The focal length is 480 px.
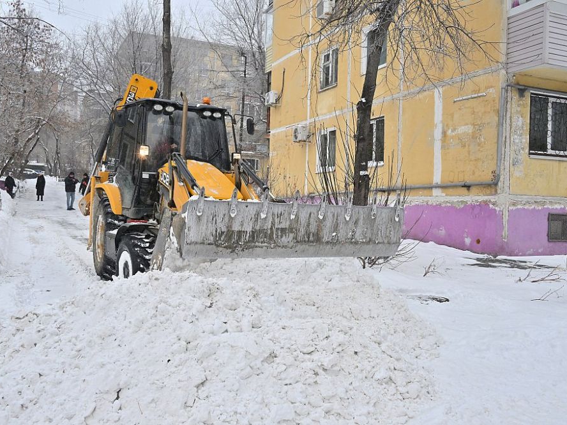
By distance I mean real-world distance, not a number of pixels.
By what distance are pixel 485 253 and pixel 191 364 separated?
28.7 ft

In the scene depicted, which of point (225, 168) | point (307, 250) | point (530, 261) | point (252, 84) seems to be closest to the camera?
point (307, 250)

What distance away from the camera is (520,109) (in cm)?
1027

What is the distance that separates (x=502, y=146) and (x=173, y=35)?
26139 mm

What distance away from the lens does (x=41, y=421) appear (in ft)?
9.67

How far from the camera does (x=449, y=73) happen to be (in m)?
11.4

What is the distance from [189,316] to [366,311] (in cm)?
179

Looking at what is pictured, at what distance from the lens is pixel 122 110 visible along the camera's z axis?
7.01 meters

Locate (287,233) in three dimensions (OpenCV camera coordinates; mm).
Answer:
(38, 234, 5377)

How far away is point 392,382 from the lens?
356 cm

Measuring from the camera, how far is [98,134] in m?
40.6

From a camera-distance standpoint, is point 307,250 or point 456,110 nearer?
point 307,250

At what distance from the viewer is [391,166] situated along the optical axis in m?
11.4

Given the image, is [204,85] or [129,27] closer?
[129,27]

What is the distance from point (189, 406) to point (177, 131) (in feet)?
15.3

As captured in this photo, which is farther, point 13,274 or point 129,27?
point 129,27

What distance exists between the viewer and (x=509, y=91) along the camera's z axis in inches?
401

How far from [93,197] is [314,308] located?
548cm

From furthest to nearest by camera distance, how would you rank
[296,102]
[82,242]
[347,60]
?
[296,102], [347,60], [82,242]

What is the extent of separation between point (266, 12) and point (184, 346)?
21.1 meters

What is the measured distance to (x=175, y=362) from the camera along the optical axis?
3.34m

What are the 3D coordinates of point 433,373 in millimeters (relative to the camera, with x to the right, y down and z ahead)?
(1196, 1289, 3845)

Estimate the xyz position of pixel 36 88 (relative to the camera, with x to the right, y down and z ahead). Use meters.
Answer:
(-12.78, -6.41, 24.37)
